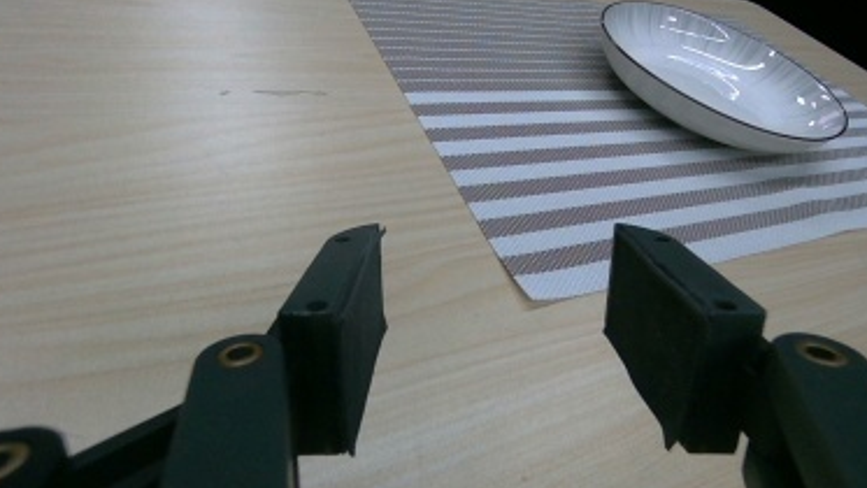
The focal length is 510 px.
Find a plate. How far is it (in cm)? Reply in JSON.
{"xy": [712, 77], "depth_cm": 40.7}
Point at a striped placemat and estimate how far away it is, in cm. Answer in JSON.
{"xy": [568, 163], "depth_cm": 27.9}
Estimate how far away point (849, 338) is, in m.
0.238
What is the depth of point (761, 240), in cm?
27.4
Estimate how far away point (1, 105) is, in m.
0.207
